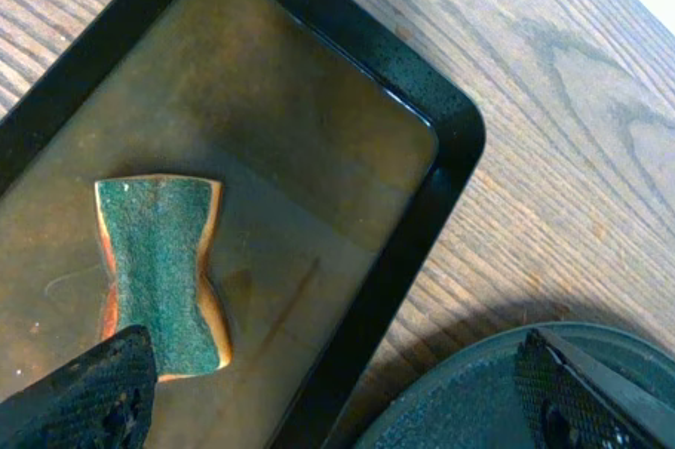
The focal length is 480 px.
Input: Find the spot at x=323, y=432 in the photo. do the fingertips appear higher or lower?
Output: Higher.
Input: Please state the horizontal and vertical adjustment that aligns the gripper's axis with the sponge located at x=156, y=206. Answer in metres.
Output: Left by 0.076m / down by 0.027m.
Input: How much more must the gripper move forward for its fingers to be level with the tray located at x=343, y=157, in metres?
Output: 0.182m.
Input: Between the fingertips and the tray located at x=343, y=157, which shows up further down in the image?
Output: The fingertips.
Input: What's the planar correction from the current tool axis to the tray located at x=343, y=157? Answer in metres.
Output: Right by 0.004m / down by 0.036m.
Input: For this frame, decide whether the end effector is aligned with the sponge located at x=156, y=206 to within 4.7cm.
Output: No.
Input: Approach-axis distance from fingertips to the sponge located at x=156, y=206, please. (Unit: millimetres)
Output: 109mm.
